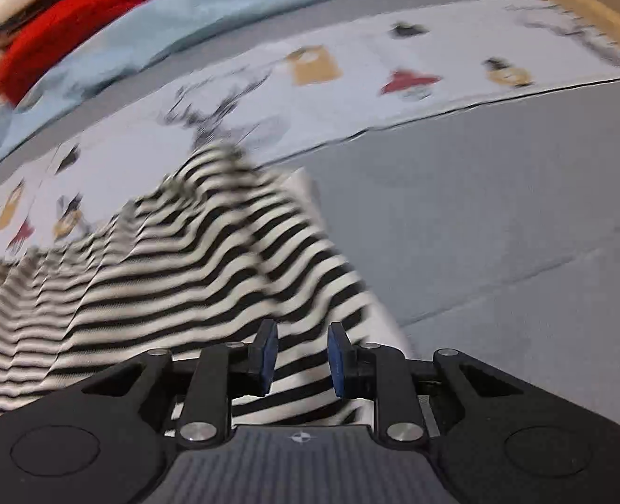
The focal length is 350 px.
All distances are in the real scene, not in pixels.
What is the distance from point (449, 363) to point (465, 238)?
7.73 inches

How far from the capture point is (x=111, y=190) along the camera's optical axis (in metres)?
0.413

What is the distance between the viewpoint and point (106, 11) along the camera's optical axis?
58.9 centimetres

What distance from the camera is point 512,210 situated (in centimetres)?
25.7

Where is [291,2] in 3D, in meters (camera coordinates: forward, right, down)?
(0.610, -0.037, -0.528)

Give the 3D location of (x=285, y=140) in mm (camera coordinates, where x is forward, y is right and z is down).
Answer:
(371, -26, -121)

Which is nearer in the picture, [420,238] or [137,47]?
[420,238]

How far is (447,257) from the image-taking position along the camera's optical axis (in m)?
0.251

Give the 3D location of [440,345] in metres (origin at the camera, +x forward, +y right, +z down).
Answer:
(0.218, 0.087, 0.062)

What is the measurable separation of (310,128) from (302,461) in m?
0.363

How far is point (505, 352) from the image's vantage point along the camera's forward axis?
0.659ft

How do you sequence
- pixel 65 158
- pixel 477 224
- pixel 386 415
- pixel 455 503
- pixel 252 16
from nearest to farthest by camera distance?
pixel 455 503 → pixel 386 415 → pixel 477 224 → pixel 65 158 → pixel 252 16

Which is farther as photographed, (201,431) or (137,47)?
(137,47)

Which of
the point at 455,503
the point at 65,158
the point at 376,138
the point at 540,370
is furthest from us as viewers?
the point at 65,158

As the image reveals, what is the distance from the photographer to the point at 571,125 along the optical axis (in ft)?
0.954

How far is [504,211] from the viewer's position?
0.847 feet

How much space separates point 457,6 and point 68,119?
860 millimetres

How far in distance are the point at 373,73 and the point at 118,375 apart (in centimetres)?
44.3

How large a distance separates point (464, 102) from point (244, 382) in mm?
376

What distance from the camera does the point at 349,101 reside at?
1.263 feet

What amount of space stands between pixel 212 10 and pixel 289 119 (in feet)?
1.496

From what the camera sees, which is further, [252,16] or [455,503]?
[252,16]

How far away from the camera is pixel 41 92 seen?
26.53 inches
